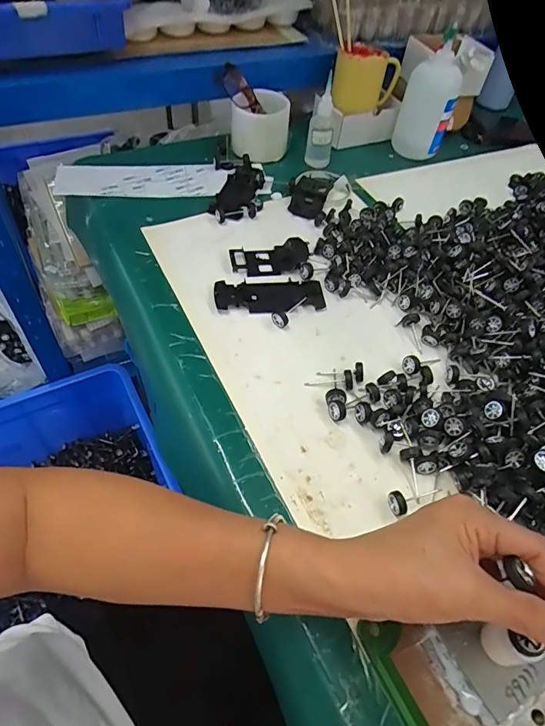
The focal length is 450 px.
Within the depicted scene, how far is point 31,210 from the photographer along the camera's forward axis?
0.931 m

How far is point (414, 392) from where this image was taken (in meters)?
0.440

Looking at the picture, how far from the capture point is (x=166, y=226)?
59.4 cm

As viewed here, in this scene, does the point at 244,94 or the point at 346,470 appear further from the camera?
the point at 244,94

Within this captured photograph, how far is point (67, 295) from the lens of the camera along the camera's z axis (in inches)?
34.21

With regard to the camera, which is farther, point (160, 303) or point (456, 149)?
point (456, 149)

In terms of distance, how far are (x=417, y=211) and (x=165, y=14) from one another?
1.616ft

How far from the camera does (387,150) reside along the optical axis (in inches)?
30.37

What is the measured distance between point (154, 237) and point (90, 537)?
407 mm

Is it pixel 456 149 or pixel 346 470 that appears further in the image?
pixel 456 149

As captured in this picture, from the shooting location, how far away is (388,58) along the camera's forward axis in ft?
2.325

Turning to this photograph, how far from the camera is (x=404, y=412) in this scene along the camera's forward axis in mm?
423

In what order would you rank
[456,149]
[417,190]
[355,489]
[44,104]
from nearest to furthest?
[355,489] → [44,104] → [417,190] → [456,149]

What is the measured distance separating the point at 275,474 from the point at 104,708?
0.786 ft

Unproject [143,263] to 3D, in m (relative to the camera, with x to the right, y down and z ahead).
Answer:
(-0.154, -0.119, 0.539)

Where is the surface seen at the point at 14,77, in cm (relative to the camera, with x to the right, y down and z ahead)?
(-33.9, -37.5, 59.4)

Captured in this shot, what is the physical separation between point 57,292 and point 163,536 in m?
0.718

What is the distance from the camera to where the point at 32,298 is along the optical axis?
82.8 cm

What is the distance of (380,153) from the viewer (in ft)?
2.524

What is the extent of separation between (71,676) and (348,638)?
0.778 feet

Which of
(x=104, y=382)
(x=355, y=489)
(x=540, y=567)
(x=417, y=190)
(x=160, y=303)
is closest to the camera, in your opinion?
(x=540, y=567)

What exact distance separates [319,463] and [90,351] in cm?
76.9

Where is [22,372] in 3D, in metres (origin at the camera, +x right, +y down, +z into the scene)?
(-0.571, 0.023, 1.029)
